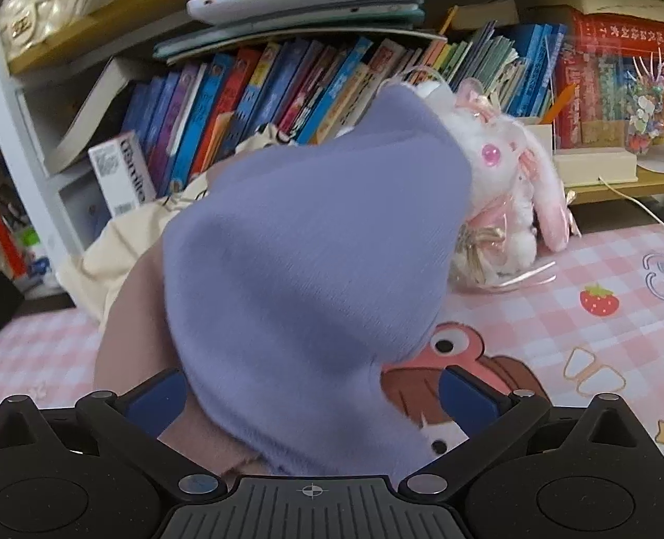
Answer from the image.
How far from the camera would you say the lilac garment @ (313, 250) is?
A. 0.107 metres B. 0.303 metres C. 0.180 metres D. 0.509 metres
C.
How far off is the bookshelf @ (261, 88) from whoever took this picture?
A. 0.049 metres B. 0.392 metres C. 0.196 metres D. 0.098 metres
B.
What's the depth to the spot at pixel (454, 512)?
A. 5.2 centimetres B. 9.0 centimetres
A.
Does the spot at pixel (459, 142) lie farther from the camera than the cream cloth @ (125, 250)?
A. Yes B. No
B.
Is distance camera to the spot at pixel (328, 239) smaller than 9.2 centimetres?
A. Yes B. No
B.
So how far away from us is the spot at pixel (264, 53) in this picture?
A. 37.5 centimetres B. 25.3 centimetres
A.
